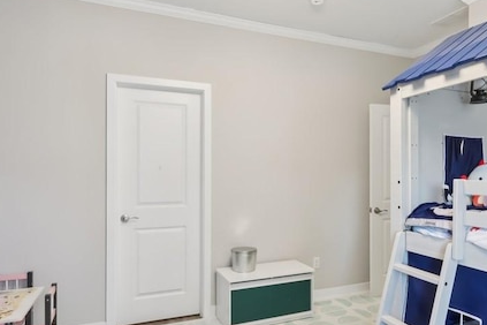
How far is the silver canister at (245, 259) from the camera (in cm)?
305.1
